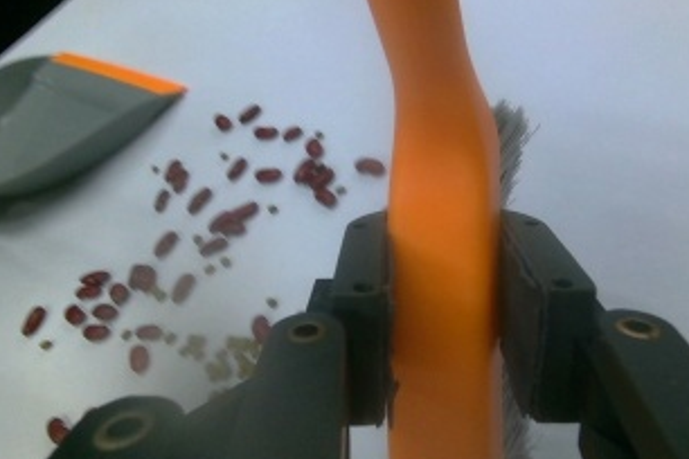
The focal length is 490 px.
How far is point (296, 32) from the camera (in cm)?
35.6
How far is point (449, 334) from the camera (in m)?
0.09
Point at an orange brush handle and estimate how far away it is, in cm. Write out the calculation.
Location: (442, 194)
Edges: (389, 225), (496, 217)
Apparent size = sqrt((496 - 389)^2 + (225 - 217)^2) = 107 px
Physical size ≈ 2.0 cm
Depth = focal length * physical size / apparent size = 490 * 2.0 / 107 = 9.2 cm
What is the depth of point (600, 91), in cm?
25.2
